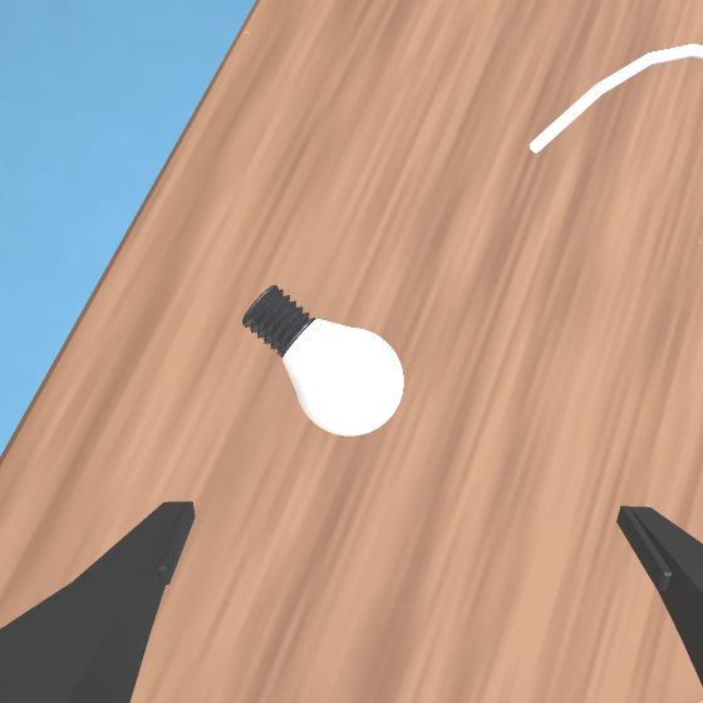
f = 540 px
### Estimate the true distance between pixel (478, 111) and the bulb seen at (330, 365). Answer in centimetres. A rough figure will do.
Estimated: 11 centimetres.

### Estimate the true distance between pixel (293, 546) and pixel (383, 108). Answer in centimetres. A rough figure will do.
Estimated: 13 centimetres.

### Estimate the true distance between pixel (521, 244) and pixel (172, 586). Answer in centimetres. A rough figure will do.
Estimated: 14 centimetres.

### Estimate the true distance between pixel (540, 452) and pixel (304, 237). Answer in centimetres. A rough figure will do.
Estimated: 9 centimetres.

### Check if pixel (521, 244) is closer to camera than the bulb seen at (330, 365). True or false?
false

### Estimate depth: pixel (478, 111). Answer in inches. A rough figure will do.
Maybe 7 inches.

